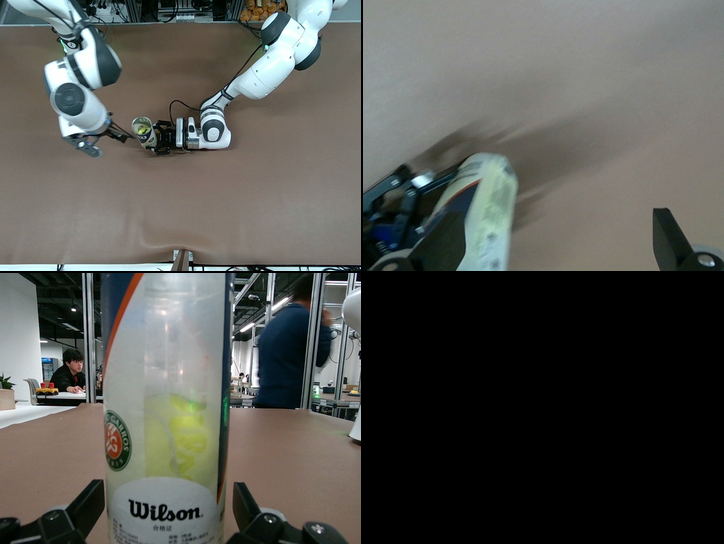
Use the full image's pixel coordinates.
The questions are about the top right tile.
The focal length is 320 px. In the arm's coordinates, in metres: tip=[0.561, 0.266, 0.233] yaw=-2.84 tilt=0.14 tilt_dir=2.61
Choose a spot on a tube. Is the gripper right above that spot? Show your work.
Tube: pixel (480, 229)
Going straight down, the gripper lands at: (551, 105)
Gap right in the image ≈ -0.065 m
Gap up in the image ≈ -0.070 m
Image right, in the arm's axes = (cos(yaw), sin(yaw)) = (cos(-2.84), sin(-2.84)) = (-0.955, -0.297)
Image up, in the arm's axes = (-sin(yaw), cos(yaw)) = (0.297, -0.955)
Move = gap right × image right + gap up × image up = -0.065 × (-0.955, -0.297) + (-0.070) × (0.297, -0.955) = (0.041, 0.086) m
Goal = tip + move = (0.561, 0.266) + (0.041, 0.086) = (0.602, 0.352) m
Distance to move = √(0.041² + 0.086²) = 0.095 m
Lined up (within 0.02 m)? 0.095 ≥ 0.02, so no
